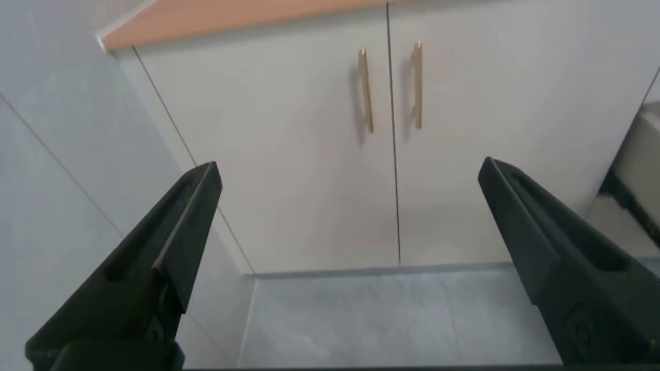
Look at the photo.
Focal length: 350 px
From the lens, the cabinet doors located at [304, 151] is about 67 centimeters away.
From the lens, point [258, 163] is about 69 centimeters away.
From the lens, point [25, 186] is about 40 centimeters away.
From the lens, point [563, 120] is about 61 centimeters away.
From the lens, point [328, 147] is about 66 centimeters away.
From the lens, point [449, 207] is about 77 centimeters away.
